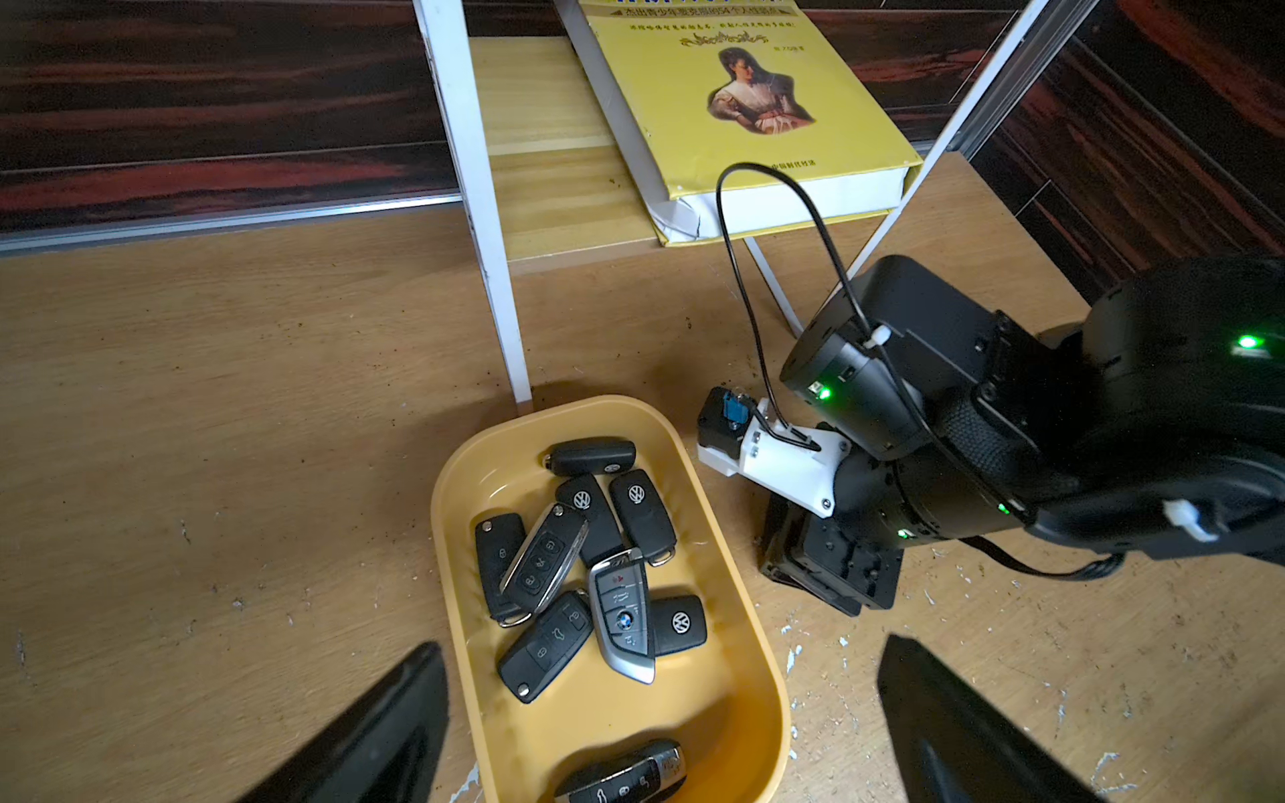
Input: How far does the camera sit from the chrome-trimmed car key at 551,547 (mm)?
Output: About 306 millimeters.
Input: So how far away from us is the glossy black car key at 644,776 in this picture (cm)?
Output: It's roughly 27.1 centimeters from the lens.
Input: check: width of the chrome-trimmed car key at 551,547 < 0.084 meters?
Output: Yes
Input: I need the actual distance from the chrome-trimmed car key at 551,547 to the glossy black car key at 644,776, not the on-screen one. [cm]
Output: Roughly 14.0 centimeters.
